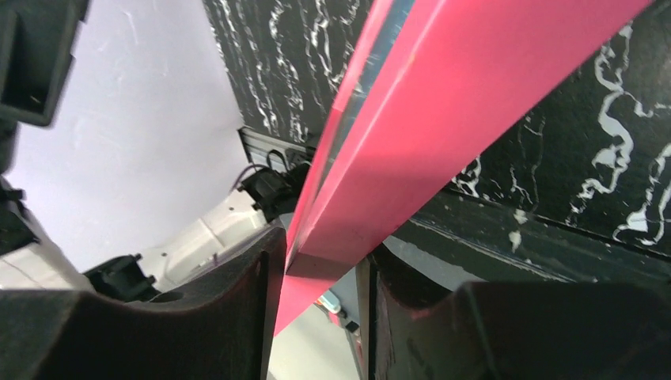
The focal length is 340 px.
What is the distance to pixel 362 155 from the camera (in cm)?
8.2

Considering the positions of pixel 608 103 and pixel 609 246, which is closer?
pixel 608 103

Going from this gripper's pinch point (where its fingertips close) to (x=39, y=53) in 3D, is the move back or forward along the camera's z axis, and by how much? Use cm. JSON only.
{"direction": "forward", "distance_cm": 3.6}

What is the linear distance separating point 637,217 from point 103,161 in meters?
0.841

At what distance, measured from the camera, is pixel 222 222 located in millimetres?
544

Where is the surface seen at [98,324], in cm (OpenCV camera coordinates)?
(-2.6, 1.4, 3.7)

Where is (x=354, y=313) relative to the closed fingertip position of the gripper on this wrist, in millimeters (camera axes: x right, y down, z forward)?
(56, 288, 721)

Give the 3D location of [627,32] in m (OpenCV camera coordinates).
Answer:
(0.205, -0.113, 0.238)

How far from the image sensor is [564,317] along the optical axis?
0.032 metres

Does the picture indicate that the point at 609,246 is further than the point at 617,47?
Yes

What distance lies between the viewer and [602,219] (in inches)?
12.13

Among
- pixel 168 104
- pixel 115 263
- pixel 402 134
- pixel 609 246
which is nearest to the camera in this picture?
pixel 402 134

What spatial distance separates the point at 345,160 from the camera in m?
0.088

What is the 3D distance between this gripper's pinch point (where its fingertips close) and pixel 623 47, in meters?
0.263

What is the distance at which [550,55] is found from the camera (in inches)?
2.26

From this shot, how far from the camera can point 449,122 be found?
71 millimetres

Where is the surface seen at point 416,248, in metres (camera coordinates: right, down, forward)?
(0.127, 0.086, 0.541)

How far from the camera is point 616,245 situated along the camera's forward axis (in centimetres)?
31.1

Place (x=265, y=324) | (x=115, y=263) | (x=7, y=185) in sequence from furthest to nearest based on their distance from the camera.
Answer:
(x=115, y=263) > (x=7, y=185) > (x=265, y=324)

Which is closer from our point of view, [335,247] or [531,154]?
[335,247]

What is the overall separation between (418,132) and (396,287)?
1.39 inches

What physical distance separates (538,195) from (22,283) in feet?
1.725

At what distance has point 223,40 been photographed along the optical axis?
71.2 cm

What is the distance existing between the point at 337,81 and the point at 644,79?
34.5 centimetres

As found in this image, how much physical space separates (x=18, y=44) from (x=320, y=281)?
0.203 m

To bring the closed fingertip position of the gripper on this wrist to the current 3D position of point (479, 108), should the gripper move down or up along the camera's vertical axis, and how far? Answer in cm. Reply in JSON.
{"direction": "up", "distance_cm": 3.4}
